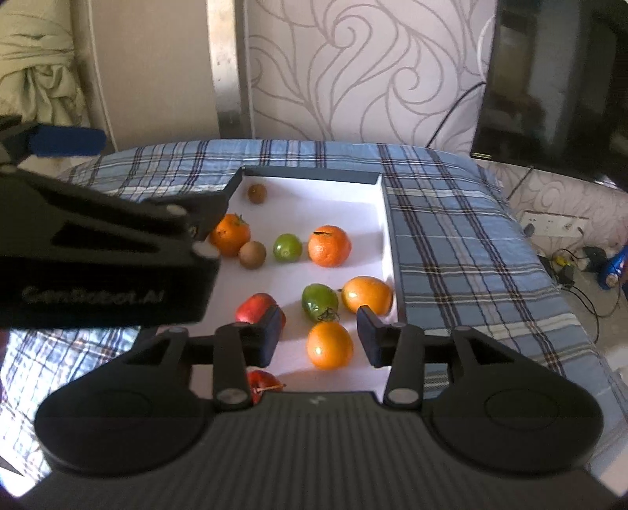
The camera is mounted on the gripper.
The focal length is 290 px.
Operator: The green tomato located at <289, 246> less wide than 0.011 m?
1. Yes 2. No
Robot: 2. No
Operator: How much jaw opening does the kiwi located at <251, 255> require?
Robot: 0.025 m
Operator: Say how far the plaid cloth located at <470, 268> is from the white tray located at <297, 206>.
1. 0.108 m 2. 0.202 m
Robot: 2. 0.202 m
Operator: What's the as-the-crow-flies distance from the green tomato located at <289, 246> to the kiwi located at <251, 255>?
1. 0.015 m 2. 0.051 m 3. 0.034 m 4. 0.022 m
Robot: 3. 0.034 m
